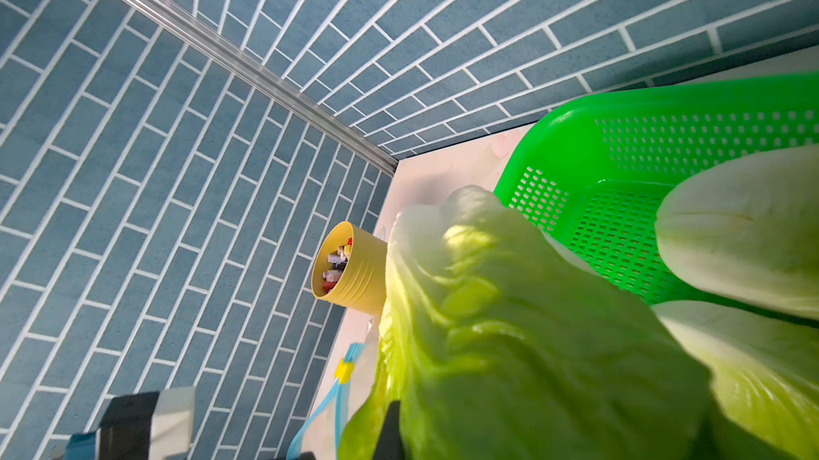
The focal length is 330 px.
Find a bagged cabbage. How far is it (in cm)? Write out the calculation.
Pixel: (760, 226)
Edges: (760, 153), (760, 305)
Size in the image = 305 - 153 = 152 px
True size ≈ 9.3 cm
Depth = focal length * true size / size in the image = 330 * 9.3 / 152 = 20.2 cm
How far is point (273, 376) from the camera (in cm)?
70.3
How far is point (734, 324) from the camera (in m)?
0.205
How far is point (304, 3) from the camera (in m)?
0.467
